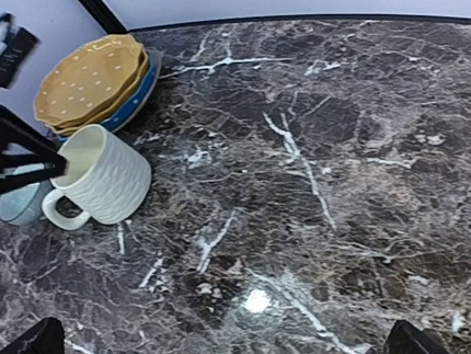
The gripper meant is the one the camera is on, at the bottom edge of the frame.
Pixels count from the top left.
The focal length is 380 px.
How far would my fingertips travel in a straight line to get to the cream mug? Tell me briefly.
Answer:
It measures 33.1 centimetres.
